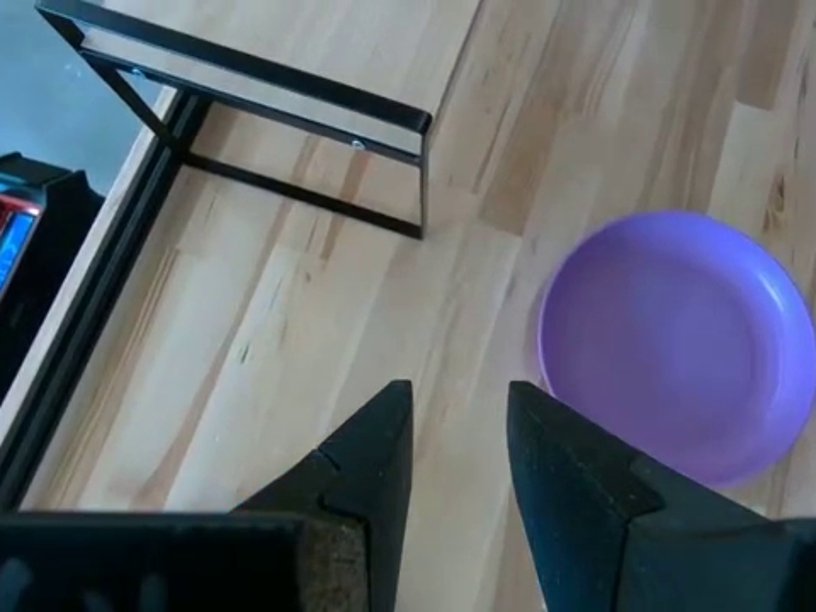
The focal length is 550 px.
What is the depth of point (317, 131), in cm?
30.3
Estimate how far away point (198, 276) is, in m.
0.42
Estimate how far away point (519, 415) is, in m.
0.10
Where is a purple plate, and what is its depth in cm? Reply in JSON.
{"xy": [679, 339], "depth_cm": 40.9}
